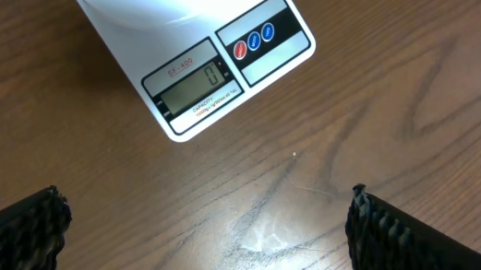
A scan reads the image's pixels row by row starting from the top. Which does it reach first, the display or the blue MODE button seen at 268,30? The blue MODE button.
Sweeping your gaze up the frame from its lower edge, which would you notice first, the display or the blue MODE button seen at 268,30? The display.
